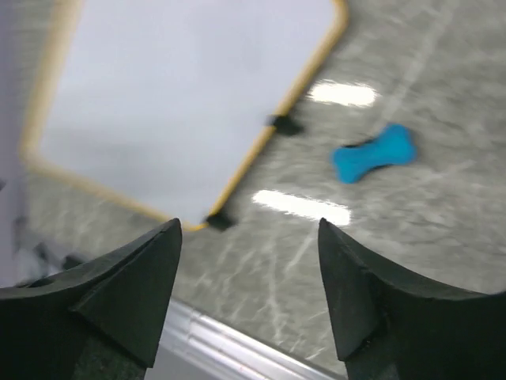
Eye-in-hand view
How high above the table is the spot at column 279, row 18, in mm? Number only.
53

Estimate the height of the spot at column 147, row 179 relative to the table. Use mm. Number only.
78

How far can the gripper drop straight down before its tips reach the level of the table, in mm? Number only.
200

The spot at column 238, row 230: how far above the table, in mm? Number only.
0

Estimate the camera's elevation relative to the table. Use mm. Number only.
324

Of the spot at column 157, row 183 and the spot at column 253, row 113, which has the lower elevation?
spot at column 253, row 113

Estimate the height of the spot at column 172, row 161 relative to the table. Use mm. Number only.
68

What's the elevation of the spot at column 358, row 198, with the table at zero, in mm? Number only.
0

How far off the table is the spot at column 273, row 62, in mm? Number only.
43

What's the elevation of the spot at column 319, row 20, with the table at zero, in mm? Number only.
33

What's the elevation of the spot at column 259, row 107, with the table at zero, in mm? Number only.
36

